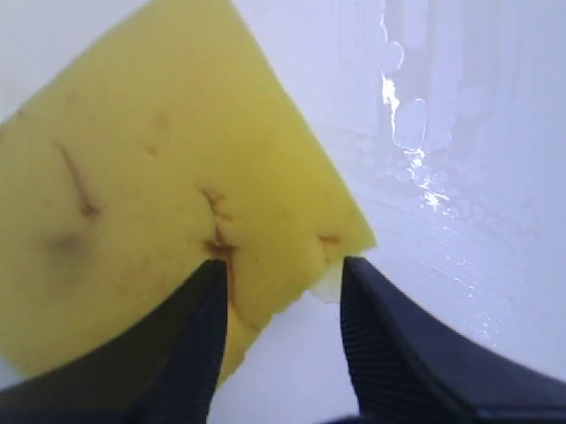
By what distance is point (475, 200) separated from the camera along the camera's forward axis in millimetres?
208

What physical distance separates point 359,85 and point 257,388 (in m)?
0.145

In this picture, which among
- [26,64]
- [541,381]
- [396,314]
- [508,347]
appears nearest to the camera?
[541,381]

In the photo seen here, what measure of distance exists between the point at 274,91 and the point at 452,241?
0.373ft

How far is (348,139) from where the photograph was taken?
0.190 meters

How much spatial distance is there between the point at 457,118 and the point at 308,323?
0.379ft

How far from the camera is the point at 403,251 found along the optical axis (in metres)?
0.207

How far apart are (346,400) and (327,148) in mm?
124

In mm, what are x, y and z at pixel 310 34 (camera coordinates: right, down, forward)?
(12, -64, 177)

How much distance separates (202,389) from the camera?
0.087 meters

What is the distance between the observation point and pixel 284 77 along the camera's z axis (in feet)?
0.587

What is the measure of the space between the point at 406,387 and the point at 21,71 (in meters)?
0.167

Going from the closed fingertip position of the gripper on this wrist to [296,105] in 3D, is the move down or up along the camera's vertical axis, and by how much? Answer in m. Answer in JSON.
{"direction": "up", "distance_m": 0.068}

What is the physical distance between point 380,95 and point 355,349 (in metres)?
0.119

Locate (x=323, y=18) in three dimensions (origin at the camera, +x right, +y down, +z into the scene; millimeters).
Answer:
(17, -71, 177)

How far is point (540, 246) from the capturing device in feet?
0.726

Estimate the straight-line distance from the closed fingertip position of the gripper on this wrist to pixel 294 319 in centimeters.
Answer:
8.4

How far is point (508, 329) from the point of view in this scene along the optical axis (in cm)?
22.9

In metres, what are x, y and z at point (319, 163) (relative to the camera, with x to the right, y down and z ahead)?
(0.016, -0.012, 0.185)

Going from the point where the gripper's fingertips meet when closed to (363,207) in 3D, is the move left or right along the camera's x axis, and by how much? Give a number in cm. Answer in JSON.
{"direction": "right", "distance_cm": 3.5}

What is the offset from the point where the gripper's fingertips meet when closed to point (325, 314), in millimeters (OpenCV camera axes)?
(18, 24, 82)

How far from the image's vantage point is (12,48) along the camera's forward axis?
0.528 ft

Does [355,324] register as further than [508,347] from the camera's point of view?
No

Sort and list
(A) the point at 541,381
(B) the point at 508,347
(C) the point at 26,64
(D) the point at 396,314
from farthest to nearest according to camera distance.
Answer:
(B) the point at 508,347, (C) the point at 26,64, (D) the point at 396,314, (A) the point at 541,381

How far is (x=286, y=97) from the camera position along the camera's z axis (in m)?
0.178

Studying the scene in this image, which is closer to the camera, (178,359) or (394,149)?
(178,359)

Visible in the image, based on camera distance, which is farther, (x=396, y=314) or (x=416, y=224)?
(x=416, y=224)
